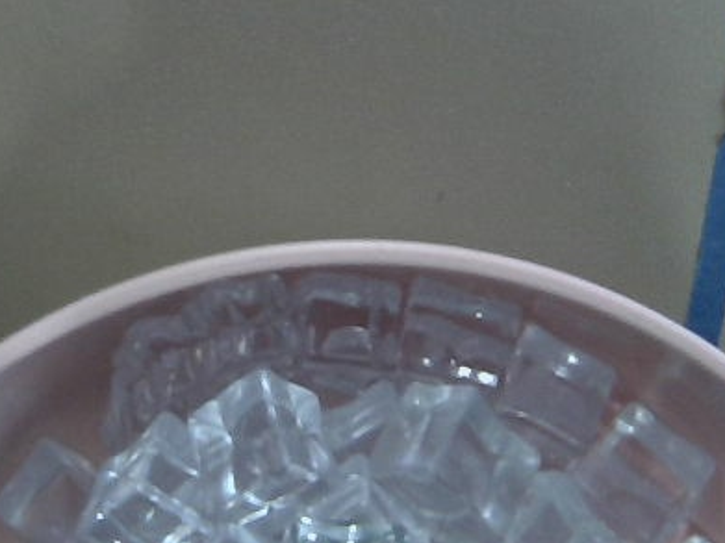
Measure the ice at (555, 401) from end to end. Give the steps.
Physical span ≈ 2.1 cm
Opposite edges: (507, 375), (599, 426)
Span in the image = √((599 - 507)² + (426 - 375)²) = 105 px
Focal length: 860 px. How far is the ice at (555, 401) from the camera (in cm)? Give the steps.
Depth = focal length · physical span / span in the image = 860 · 2.1 / 105 = 17.2 cm
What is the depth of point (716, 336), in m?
0.231
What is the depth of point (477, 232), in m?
0.227
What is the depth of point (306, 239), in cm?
22.7
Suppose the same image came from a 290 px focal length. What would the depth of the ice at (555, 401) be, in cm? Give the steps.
Depth = focal length · physical span / span in the image = 290 · 2.1 / 105 = 5.8 cm
